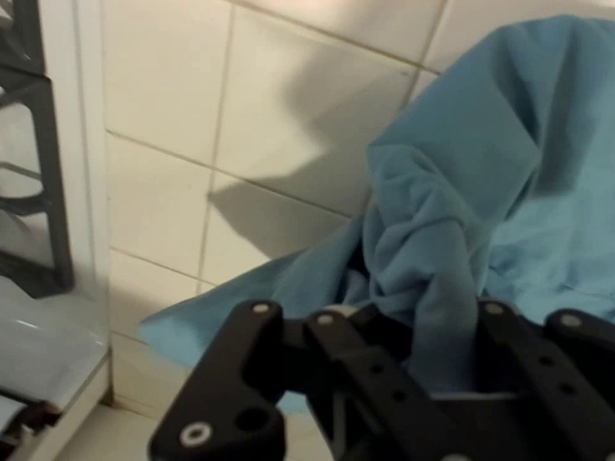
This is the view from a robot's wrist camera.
Operator: Say the depth of the point at (167, 144).
Robot: 14 in
Operator: Using depth, how far is the point at (611, 94) from the point at (473, 89)?
Robot: 3 in
Operator: What is the depth value of the point at (473, 89)?
Robot: 7 in
Operator: What is the direct line distance between the point at (167, 261) and the point at (61, 344)?
Robot: 8 in
Operator: Need depth of the point at (302, 117) from the camera.
Robot: 12 in
Operator: depth of the point at (61, 344)
Robot: 21 in
Operator: Out of the point at (590, 273) and the point at (167, 261), which is closer in?
Robot: the point at (590, 273)
